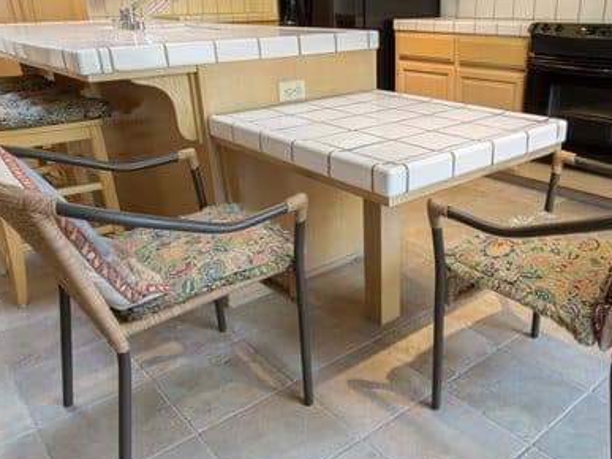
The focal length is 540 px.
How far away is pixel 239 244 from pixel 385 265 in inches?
21.6

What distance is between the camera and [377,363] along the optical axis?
1636mm

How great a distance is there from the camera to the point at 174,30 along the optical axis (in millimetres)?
2372

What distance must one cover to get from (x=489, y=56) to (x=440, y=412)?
89.7 inches

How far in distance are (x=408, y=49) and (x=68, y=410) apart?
286 cm

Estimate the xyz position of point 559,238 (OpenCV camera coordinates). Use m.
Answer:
(0.68, 0.02, 1.38)

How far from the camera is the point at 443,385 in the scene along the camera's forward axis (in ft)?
4.97

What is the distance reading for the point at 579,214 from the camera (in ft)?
8.76

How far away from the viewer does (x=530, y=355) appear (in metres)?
1.61

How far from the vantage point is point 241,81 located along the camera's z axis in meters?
1.78

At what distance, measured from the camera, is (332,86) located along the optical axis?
1976 millimetres

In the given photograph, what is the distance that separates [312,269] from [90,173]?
1.10 metres

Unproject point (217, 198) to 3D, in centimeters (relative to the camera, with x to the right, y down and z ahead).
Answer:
(-29, -10, 188)

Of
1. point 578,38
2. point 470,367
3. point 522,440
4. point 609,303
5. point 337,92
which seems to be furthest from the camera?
point 578,38

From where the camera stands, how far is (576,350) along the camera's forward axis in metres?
1.61

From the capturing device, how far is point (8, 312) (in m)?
2.08

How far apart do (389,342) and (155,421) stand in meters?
0.72

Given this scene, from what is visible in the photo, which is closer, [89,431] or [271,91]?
[89,431]

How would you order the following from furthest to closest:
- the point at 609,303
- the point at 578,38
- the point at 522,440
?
the point at 578,38 → the point at 522,440 → the point at 609,303

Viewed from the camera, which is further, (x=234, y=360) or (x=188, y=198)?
(x=188, y=198)

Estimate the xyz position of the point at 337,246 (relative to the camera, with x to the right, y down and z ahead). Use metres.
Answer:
(0.13, 0.07, 2.18)

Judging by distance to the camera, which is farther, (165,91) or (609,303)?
(165,91)

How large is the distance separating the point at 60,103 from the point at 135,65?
0.81 meters
